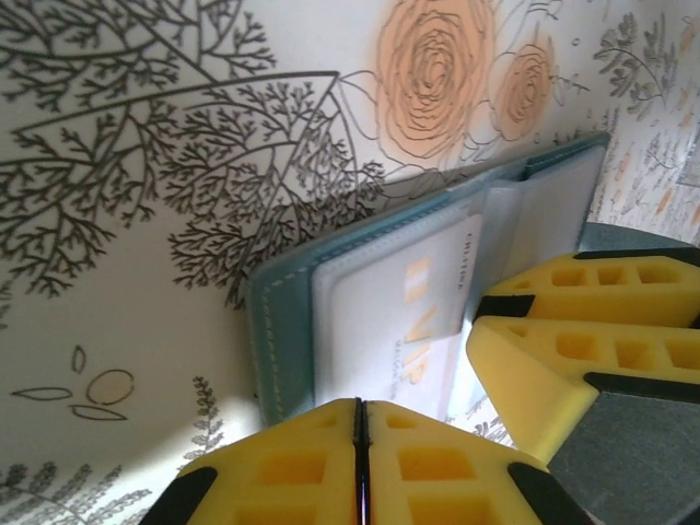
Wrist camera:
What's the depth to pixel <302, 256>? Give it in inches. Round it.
3 inches.
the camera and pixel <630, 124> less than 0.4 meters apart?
Yes.
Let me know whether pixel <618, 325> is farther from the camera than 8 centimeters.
Yes.
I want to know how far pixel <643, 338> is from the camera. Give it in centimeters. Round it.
10 centimeters.
